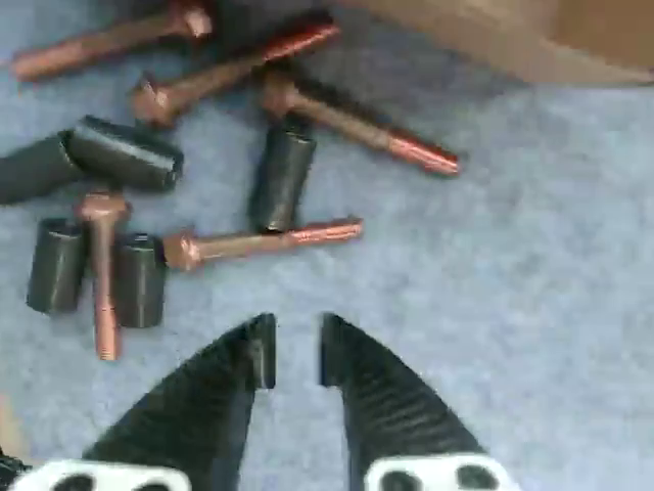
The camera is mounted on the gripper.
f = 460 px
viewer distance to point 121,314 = 178 millimeters
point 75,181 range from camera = 169 millimeters
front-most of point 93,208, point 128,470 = point 128,470
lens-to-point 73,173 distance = 161 millimeters
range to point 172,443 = 82 millimeters
